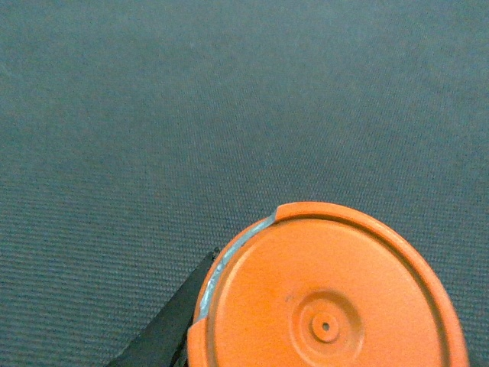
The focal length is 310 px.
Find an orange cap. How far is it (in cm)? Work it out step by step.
Pixel: (318, 286)
Edge pixels: (203, 284), (441, 284)
Size in the image = 441 - 203 = 238 px
True size ≈ 5.1 cm
Depth = focal length × true size / size in the image = 310 × 5.1 / 238 = 6.6 cm
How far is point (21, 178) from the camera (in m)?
0.19
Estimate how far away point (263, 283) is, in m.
0.07
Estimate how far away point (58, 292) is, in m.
0.15
